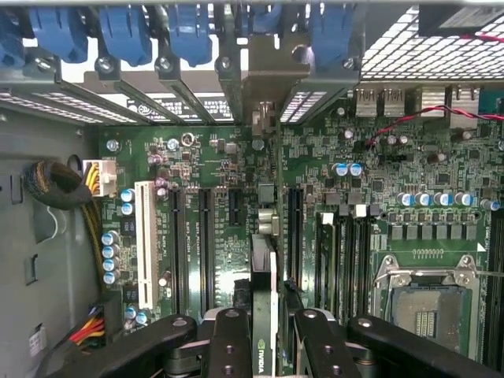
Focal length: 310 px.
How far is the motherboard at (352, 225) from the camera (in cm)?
22.1
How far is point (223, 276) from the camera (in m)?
0.221
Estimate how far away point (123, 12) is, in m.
0.086
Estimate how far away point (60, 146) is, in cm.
18.3
